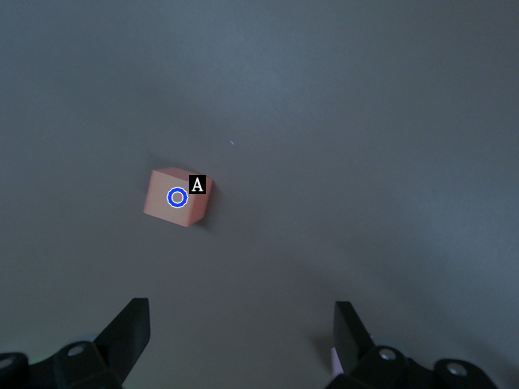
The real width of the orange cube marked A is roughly 8.4 cm.
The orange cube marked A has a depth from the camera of 40.5 cm.
